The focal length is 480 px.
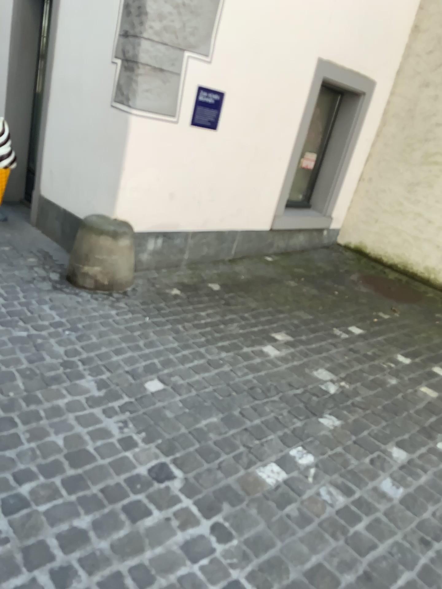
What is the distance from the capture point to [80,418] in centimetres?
209

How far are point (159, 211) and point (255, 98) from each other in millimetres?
1237

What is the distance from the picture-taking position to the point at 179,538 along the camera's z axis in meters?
1.61

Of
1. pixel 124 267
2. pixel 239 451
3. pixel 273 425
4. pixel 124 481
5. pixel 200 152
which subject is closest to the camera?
pixel 124 481

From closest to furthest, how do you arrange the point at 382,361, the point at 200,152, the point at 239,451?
1. the point at 239,451
2. the point at 382,361
3. the point at 200,152

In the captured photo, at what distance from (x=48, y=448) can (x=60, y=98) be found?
10.9 ft

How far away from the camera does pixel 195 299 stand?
140 inches

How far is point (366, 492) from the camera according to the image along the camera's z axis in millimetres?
1966

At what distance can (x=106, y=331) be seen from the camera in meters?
2.86

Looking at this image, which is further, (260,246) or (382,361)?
(260,246)

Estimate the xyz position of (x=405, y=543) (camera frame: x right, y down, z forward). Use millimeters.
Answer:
(668, 913, 1752)

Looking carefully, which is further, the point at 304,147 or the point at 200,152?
the point at 304,147

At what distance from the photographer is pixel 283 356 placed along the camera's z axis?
2.97 metres

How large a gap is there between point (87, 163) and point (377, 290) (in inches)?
114

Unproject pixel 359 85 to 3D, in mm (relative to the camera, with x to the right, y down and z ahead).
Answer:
(1381, -2093, 4840)

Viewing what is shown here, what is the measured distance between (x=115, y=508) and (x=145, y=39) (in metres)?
2.85

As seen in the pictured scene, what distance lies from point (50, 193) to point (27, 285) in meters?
1.44

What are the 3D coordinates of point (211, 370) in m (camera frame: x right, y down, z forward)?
(-0.06, 0.43, 2.66)

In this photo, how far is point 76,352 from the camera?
2586 mm

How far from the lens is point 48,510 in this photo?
1.62m

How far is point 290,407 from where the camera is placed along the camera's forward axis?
246 centimetres

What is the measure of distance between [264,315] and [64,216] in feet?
6.63

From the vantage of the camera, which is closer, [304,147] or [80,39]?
[80,39]
